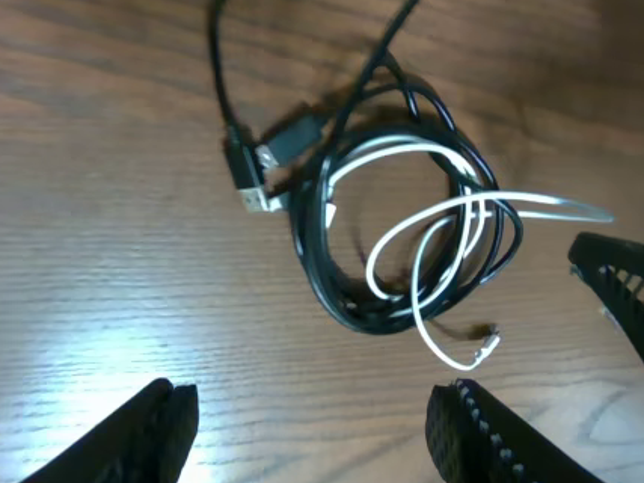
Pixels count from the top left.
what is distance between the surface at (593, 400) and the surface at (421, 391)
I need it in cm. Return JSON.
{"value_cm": 16.4}
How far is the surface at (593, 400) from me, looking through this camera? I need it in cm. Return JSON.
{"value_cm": 37.7}
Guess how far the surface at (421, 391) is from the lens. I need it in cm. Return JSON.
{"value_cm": 30.7}
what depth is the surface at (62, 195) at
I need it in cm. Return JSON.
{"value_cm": 20.8}
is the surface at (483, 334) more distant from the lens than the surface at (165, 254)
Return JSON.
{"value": true}
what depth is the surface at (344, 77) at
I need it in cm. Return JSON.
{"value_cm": 24.7}
